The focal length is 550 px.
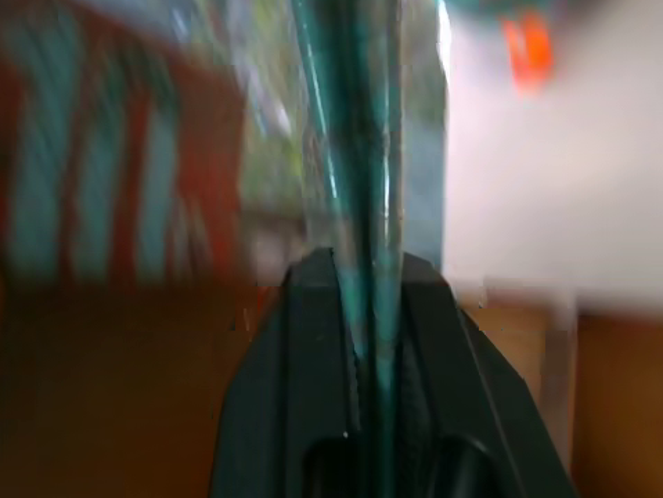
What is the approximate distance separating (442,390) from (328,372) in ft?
0.042

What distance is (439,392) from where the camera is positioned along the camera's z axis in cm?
6.2

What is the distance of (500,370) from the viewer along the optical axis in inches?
2.61

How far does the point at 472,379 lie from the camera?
2.50 inches

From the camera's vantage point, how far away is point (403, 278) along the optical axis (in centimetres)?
7.6

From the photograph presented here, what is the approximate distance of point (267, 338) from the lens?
0.219 feet

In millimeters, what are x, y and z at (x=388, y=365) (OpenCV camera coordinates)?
(7, 14, 69)

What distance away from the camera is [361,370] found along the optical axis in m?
0.070

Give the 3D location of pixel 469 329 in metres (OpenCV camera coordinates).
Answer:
(0.017, 0.010, 0.071)

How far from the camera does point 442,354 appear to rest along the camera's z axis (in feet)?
0.215

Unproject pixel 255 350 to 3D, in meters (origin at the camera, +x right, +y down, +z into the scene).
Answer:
(-0.009, 0.012, 0.066)

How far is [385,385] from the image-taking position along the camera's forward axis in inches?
2.72

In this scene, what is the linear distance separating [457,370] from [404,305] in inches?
0.46

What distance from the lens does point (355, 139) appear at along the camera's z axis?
0.218 feet
